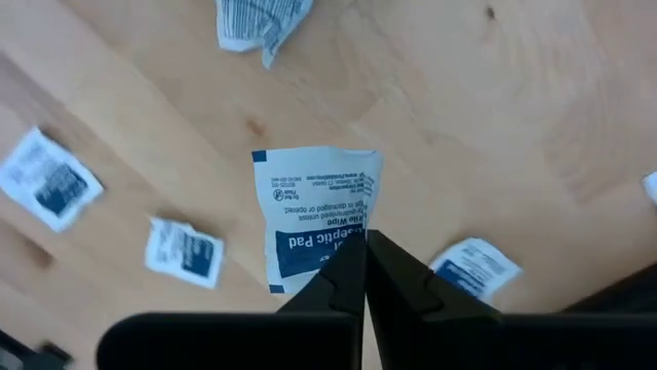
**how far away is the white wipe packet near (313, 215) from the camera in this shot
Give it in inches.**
4.8 in.

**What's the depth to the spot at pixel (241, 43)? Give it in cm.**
Maybe 16.3 cm.

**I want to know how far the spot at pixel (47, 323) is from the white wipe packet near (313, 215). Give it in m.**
I get 0.256 m.

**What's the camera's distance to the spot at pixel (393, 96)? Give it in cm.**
The camera is 17.5 cm from the spot at pixel (393, 96).

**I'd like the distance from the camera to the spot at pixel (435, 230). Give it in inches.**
Around 8.1 in.

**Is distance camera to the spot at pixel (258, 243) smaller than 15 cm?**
no

